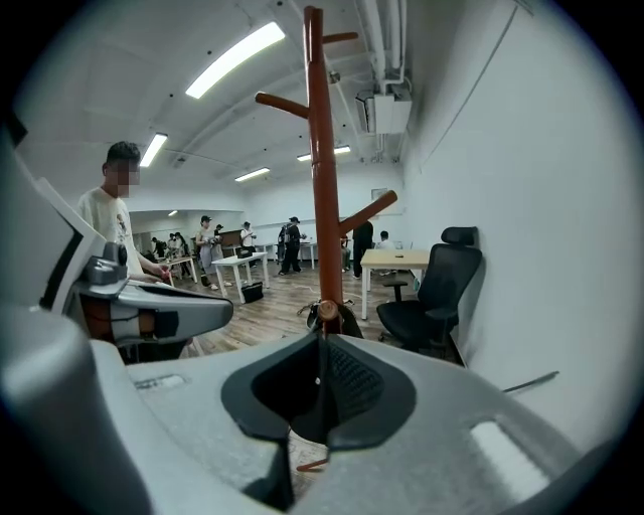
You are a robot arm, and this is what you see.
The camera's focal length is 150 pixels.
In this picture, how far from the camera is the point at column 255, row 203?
5.504 meters

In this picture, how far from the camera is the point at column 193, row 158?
2.974 meters

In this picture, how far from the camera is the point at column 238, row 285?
2.452 meters

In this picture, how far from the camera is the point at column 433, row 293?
1.071 meters

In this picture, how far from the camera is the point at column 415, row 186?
2.702 meters

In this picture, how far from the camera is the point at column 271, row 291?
3.058 meters

